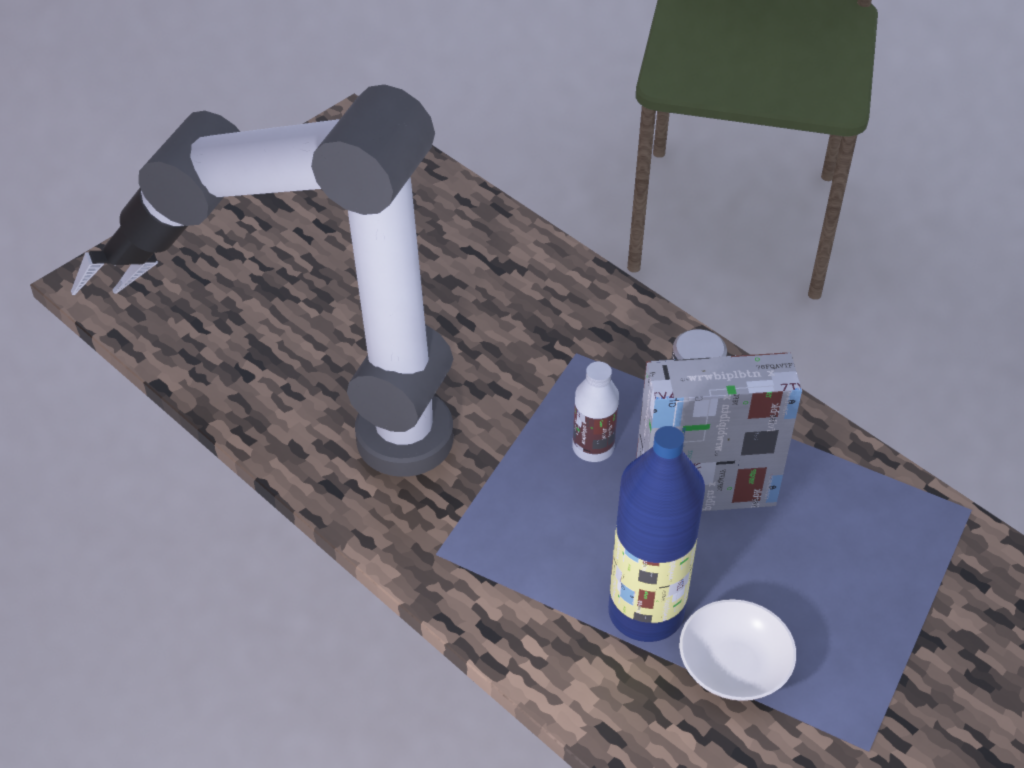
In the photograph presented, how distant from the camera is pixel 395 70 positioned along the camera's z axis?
371.1cm

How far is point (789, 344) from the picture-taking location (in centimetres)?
312.5

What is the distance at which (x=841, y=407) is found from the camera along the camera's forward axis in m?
3.015

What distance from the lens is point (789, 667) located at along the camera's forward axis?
5.591ft

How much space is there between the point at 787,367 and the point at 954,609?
1.138 feet

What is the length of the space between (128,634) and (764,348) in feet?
4.430

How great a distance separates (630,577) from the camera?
66.05 inches

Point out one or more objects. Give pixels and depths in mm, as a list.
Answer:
- bottle [595,414]: 1862 mm
- bowl [737,649]: 1747 mm

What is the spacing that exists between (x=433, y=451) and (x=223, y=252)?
0.494 meters

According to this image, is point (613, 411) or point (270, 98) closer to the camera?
point (613, 411)

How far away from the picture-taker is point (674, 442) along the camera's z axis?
1.549 metres

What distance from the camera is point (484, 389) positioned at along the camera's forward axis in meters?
2.010

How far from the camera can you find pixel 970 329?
315.8 cm

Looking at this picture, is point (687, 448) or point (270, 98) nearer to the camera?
point (687, 448)

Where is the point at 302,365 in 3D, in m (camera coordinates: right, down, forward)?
(-0.275, -0.024, 2.035)

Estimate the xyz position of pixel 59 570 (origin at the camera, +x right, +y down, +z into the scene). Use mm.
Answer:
(-802, 331, 2745)

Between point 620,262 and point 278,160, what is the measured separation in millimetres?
1691
